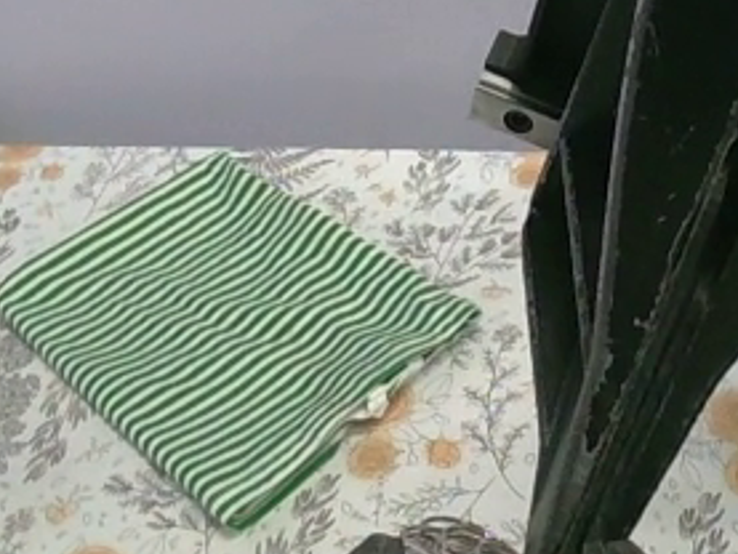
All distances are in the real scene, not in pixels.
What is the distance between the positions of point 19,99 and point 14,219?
0.509 ft

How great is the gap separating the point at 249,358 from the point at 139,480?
9.6 centimetres

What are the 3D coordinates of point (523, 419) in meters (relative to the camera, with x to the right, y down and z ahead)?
(0.085, 0.078, 0.565)

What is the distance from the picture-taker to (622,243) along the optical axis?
5.75 inches

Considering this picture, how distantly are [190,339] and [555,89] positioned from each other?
0.48 m

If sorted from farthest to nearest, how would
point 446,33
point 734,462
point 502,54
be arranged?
1. point 446,33
2. point 734,462
3. point 502,54

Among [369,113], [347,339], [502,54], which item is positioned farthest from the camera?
[369,113]

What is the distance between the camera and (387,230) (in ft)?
2.34

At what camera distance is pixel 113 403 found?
2.059 ft

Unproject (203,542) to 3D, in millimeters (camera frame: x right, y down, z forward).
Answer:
(-86, 139, 545)

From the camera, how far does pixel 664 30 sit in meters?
0.14

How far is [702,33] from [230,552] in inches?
17.80

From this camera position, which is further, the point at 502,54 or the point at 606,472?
the point at 502,54

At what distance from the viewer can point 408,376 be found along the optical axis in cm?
59.4

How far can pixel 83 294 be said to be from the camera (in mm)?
707

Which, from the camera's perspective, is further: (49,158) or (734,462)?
(49,158)

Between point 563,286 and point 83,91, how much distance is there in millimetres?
765

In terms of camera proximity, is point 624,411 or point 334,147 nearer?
point 624,411

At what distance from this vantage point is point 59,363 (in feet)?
2.19

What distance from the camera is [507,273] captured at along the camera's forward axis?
0.66 m

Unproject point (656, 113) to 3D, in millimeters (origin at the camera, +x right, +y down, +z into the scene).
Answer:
(39, -22, 141)

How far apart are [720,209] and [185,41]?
73.4 cm

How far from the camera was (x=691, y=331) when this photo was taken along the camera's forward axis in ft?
0.48
